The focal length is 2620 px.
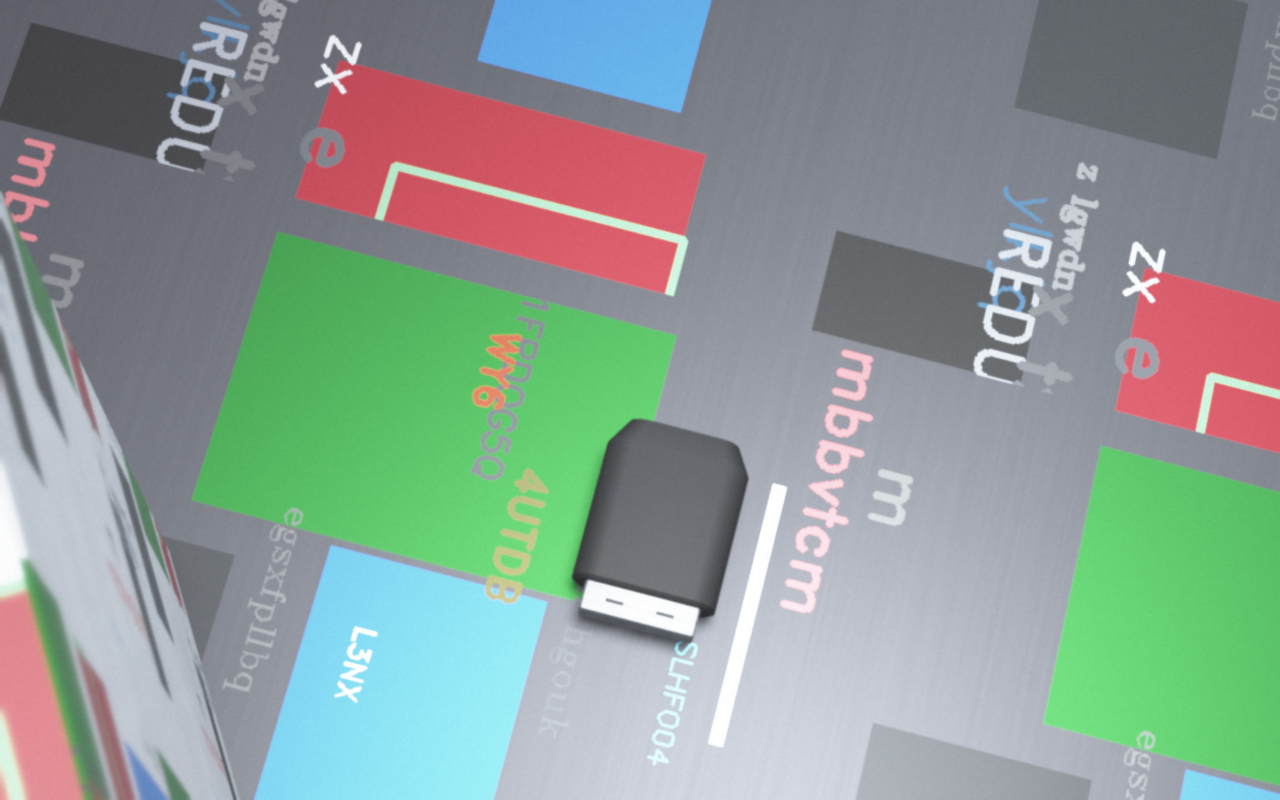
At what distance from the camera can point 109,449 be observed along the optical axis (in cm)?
44.6

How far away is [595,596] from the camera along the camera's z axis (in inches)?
21.73

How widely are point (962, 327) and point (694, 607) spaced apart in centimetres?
9.1

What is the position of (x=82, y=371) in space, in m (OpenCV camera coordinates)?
(-0.092, -0.005, 0.435)

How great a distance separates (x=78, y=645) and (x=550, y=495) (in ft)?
0.97

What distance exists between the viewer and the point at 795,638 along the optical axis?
1.844ft

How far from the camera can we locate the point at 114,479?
43.5 centimetres

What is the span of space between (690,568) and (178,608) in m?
0.11

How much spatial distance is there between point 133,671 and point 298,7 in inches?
11.18

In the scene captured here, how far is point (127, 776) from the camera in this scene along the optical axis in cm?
28.8

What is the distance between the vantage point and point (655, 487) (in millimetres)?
557

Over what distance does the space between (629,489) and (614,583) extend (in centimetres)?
2.1

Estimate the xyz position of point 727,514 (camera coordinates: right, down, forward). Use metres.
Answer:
(0.019, 0.024, 0.557)

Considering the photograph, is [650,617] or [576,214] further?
[576,214]

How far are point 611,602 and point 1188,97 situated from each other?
182 mm

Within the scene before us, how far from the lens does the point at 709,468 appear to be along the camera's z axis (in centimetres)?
55.9

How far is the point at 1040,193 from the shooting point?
597mm

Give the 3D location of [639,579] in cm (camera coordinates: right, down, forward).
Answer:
(0.0, 3.8, 55.1)

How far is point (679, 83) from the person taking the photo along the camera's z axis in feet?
1.97
